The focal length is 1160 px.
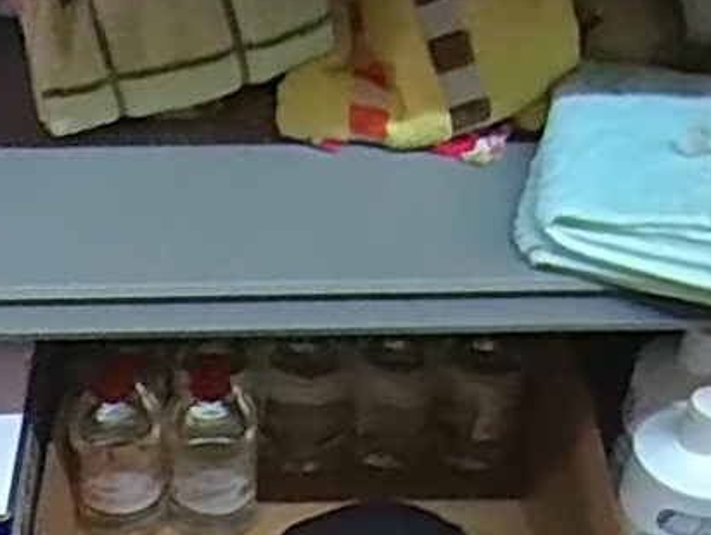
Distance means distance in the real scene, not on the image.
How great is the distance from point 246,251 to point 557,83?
20.8cm

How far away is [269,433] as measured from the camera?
100.6cm

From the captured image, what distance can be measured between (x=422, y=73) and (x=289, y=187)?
104 mm

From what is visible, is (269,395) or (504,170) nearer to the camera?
(504,170)

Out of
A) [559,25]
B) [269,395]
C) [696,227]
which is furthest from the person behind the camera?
[269,395]

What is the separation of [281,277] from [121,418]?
284 mm

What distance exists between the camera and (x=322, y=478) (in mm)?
1031

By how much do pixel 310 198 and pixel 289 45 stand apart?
3.89 inches

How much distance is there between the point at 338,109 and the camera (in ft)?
2.305

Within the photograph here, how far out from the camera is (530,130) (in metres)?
0.703

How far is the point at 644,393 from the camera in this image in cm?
79.8

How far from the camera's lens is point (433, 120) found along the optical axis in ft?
2.266

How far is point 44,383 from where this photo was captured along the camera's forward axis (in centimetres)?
77.1

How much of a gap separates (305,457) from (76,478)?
23.5 cm

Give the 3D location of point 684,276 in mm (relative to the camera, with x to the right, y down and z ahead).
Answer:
(166, 5, 608)

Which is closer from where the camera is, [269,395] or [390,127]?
[390,127]

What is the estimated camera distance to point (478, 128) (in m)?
0.724

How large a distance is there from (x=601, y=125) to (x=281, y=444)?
476 mm

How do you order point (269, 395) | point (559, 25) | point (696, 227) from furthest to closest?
point (269, 395)
point (559, 25)
point (696, 227)

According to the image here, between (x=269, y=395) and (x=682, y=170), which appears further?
(x=269, y=395)

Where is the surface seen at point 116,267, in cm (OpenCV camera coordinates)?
(-13.4, 0.0, 64.0)

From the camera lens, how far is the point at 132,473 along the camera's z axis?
0.861m

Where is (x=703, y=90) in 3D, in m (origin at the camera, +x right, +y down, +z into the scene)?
(0.197, -0.100, 0.688)
